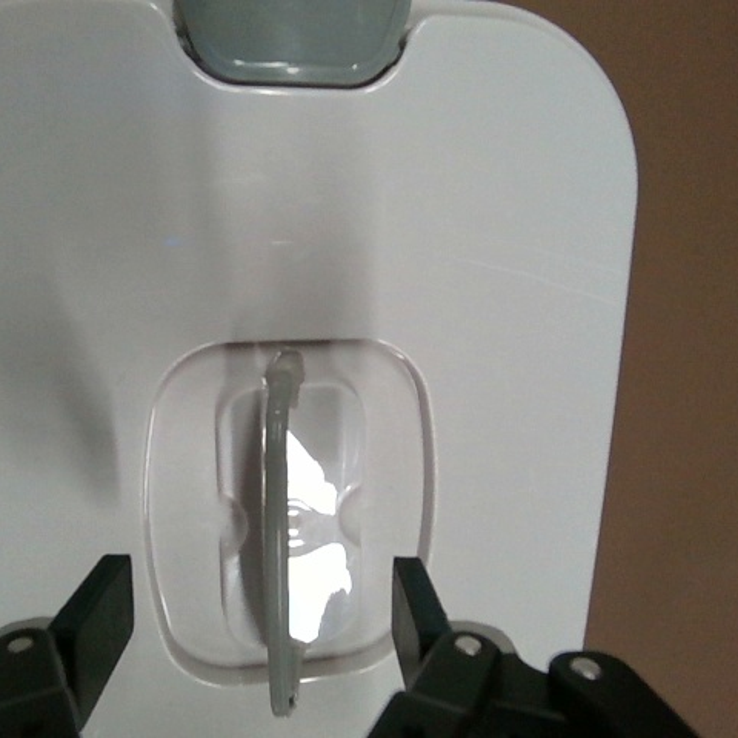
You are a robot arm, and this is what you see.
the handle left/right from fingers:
right by 0.006 m
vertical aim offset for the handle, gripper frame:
up by 0.061 m
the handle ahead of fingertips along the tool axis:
0.028 m
